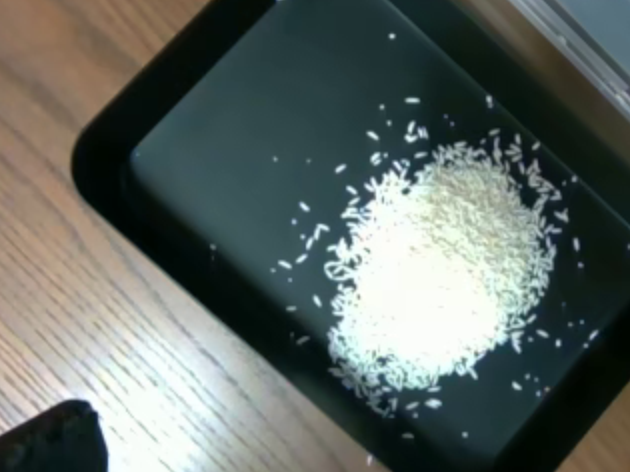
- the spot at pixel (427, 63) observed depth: 34.3 cm
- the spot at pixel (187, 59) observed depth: 33.5 cm
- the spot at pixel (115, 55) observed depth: 35.1 cm
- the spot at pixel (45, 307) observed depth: 35.4 cm
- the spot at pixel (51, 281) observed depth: 35.3 cm
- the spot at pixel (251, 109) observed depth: 34.7 cm
